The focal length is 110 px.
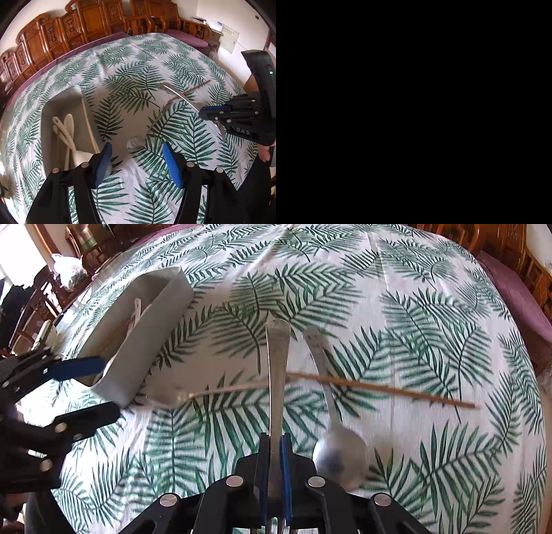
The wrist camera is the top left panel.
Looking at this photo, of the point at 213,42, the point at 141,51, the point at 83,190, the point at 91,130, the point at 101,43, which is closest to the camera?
the point at 83,190

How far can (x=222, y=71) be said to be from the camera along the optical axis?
327 millimetres

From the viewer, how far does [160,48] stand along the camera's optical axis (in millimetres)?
398

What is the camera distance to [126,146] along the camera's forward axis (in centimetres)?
19.1

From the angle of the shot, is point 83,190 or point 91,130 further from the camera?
point 91,130

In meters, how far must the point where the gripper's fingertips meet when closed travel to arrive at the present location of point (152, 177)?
0.078

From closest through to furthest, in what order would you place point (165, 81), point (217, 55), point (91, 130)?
1. point (91, 130)
2. point (165, 81)
3. point (217, 55)

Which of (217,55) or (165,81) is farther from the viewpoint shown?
(217,55)

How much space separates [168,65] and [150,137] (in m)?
0.259

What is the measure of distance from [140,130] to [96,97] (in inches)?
5.64

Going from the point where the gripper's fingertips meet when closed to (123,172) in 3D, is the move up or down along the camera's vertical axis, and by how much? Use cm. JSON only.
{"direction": "down", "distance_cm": 6.2}

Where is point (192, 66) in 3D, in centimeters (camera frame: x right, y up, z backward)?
(20.1, 18.7, -32.3)

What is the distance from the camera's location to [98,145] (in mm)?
144

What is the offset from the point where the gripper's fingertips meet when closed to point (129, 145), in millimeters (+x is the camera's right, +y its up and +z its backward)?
(-15, -17, -61)

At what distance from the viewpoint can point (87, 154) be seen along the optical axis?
0.153 metres

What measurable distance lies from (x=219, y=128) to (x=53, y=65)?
119.8 centimetres

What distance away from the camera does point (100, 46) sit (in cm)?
44.9

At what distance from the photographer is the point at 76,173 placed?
0.065 m

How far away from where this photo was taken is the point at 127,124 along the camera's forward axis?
0.700 feet

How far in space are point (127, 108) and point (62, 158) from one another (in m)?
0.189

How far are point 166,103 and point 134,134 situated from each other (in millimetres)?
103

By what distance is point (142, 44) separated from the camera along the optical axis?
425 millimetres

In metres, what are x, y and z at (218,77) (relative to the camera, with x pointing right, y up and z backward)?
(0.305, 0.151, -0.298)

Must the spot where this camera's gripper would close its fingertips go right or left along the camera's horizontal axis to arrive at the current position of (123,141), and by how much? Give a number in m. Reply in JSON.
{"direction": "left", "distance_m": 0.027}

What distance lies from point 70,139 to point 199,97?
329mm

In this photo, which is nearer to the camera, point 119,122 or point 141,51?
point 119,122

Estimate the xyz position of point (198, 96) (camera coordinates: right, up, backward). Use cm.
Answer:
(16.3, 5.5, -24.7)
